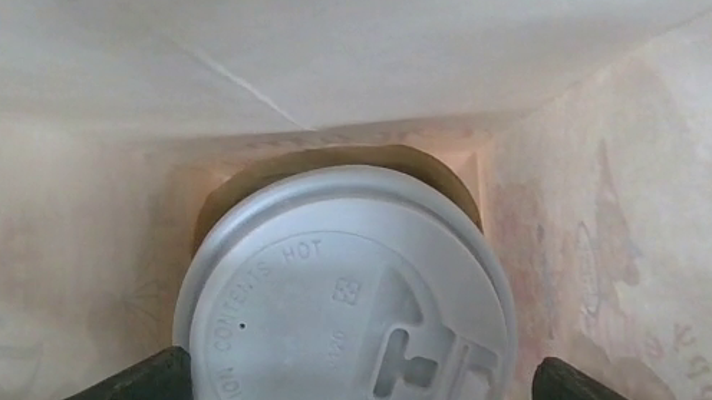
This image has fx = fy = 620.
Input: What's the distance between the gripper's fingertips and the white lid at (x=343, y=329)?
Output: Something like 0.011 m.
